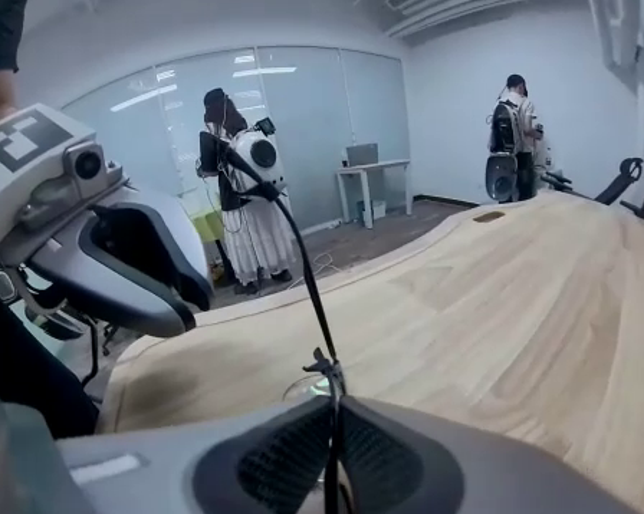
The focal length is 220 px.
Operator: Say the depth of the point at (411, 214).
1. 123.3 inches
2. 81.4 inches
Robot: 1. 123.3 inches
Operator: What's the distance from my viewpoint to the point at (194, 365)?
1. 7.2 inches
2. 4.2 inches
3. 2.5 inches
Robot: 1. 7.2 inches
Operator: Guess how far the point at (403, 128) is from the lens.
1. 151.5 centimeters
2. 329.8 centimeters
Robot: 2. 329.8 centimeters
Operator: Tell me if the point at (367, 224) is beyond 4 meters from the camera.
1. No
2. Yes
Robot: 1. No
